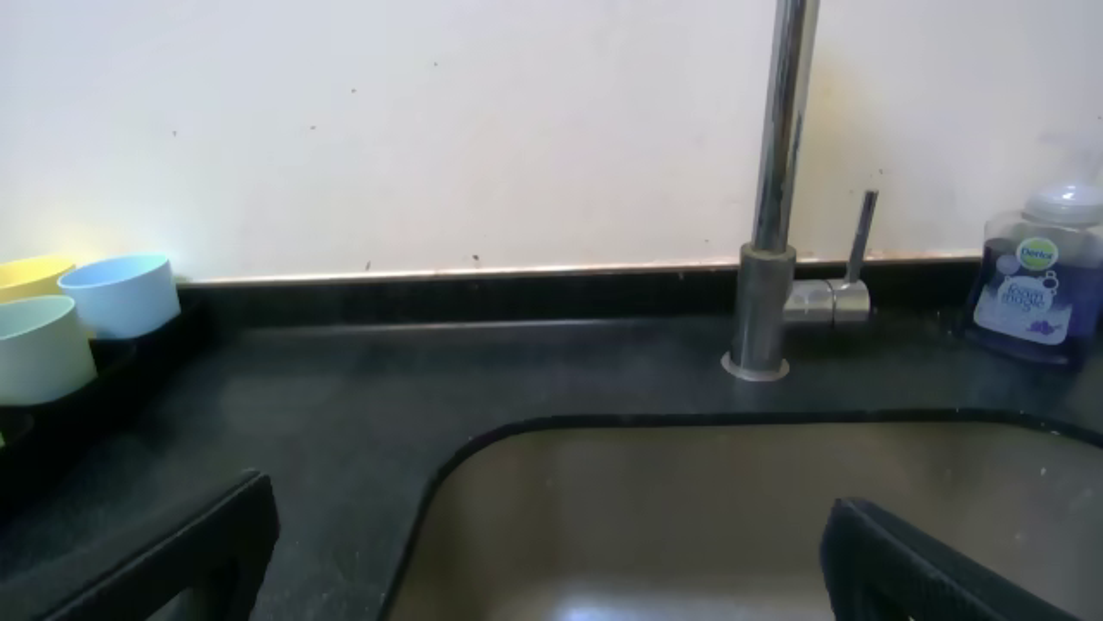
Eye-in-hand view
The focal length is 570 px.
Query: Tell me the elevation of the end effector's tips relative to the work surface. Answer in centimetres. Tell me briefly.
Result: The fingertips are 16.7 cm off the work surface.
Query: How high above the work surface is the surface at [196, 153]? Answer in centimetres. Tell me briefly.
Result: The surface at [196, 153] is 16.1 cm above the work surface.
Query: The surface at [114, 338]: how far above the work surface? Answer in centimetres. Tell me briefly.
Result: Measured up from the work surface, the surface at [114, 338] is at 3.6 cm.
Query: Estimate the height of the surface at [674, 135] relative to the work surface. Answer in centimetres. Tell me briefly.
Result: The surface at [674, 135] is 15.5 cm above the work surface.
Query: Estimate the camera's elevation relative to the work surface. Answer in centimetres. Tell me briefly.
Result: The camera is 24.3 cm above the work surface.
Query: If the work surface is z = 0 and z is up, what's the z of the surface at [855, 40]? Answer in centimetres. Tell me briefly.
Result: Measured up from the work surface, the surface at [855, 40] is at 21.6 cm.
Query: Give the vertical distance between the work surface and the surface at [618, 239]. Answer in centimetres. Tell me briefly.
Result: Measured up from the work surface, the surface at [618, 239] is at 7.1 cm.
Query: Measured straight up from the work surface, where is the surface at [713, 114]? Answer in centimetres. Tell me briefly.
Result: Measured up from the work surface, the surface at [713, 114] is at 16.9 cm.
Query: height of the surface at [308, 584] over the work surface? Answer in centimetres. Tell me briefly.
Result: Relative to the work surface, the height of the surface at [308, 584] is 0.0 cm.
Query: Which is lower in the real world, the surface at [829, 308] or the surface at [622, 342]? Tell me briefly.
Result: Of the surface at [829, 308] and the surface at [622, 342], the surface at [622, 342] is lower.
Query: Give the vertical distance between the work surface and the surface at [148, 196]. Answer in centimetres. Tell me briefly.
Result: Measured up from the work surface, the surface at [148, 196] is at 12.7 cm.
